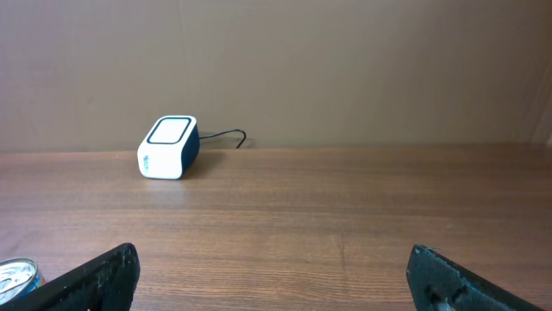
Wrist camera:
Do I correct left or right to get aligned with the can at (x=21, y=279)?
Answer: left
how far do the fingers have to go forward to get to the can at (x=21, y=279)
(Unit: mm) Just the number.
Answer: 136
